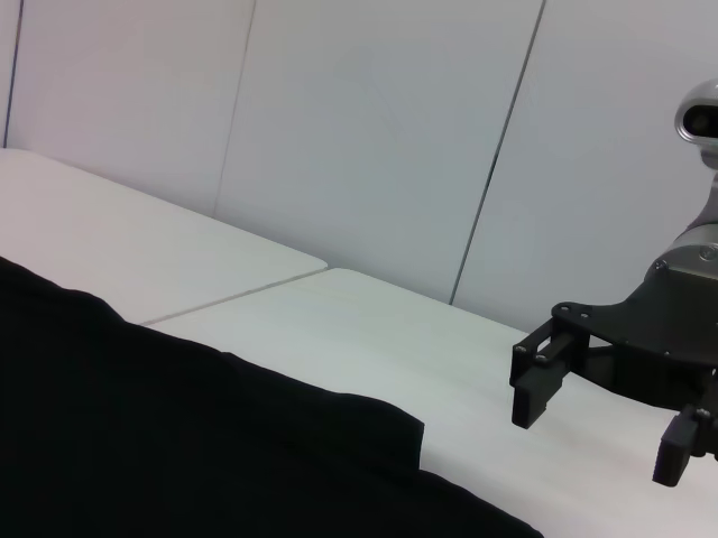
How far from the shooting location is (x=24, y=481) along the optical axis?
1.139 feet

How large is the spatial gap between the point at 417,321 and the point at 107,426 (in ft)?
1.440

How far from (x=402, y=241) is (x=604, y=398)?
0.331m

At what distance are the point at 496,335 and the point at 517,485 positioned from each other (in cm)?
34.0

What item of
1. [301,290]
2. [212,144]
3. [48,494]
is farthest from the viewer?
[212,144]

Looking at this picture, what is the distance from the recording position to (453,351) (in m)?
0.717

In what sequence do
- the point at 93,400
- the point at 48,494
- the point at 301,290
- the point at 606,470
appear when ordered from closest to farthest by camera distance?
1. the point at 48,494
2. the point at 93,400
3. the point at 606,470
4. the point at 301,290

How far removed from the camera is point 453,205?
87.5cm

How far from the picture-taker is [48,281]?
1.920 ft

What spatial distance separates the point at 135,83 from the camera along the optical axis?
39.71 inches

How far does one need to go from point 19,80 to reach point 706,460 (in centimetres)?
106.1

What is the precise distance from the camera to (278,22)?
915 millimetres

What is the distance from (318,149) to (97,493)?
647mm

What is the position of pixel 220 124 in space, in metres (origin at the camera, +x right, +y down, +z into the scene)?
(-0.186, -0.210, 0.973)

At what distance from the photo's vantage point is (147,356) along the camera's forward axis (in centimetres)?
50.3

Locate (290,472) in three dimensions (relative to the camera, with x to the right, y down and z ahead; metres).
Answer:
(-0.036, 0.117, 0.403)

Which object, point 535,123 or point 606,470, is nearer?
point 606,470

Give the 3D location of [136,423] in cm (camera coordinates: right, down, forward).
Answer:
(-13.1, 9.1, 41.8)

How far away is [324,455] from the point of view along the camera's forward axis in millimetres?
427

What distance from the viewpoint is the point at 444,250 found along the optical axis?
2.918 feet

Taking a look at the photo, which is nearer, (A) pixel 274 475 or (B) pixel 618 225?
(A) pixel 274 475

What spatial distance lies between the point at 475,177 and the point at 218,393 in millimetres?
501

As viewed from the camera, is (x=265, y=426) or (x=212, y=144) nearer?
(x=265, y=426)
